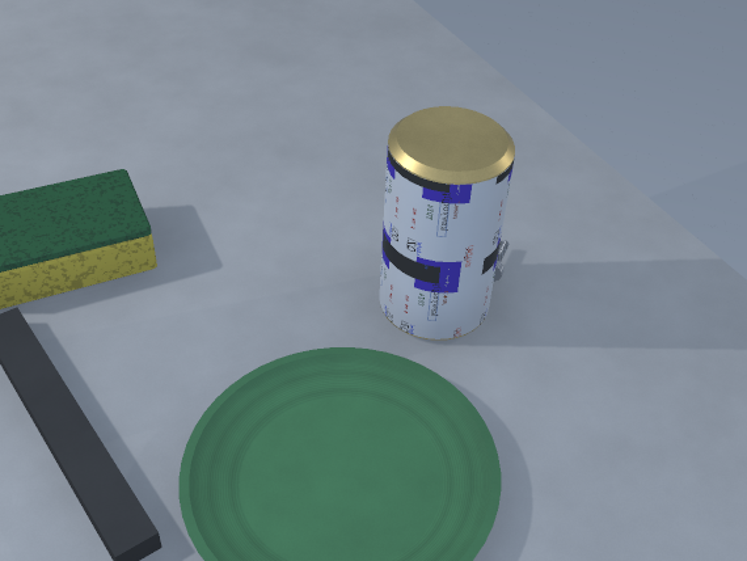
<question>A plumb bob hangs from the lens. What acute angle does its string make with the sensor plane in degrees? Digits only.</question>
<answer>44</answer>
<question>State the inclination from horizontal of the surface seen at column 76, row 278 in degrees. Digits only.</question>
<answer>90</answer>
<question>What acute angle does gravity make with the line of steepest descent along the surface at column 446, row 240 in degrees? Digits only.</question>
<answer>0</answer>
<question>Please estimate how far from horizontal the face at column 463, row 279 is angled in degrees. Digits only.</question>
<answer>90</answer>
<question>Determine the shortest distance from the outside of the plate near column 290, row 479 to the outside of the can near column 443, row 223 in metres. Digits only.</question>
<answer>0.024</answer>
